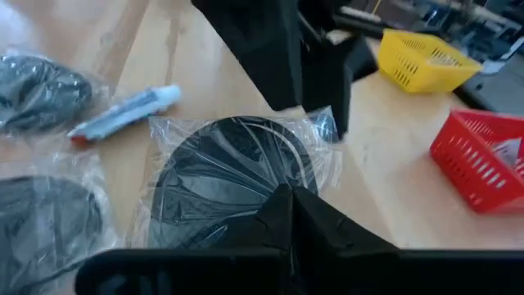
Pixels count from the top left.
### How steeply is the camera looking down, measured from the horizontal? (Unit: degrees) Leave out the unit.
43

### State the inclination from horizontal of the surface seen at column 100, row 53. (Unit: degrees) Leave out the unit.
0

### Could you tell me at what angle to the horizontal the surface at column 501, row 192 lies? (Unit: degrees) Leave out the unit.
79

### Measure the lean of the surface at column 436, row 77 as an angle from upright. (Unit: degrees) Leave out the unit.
6

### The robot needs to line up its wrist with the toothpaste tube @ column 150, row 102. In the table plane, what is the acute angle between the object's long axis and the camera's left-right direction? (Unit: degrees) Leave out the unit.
54

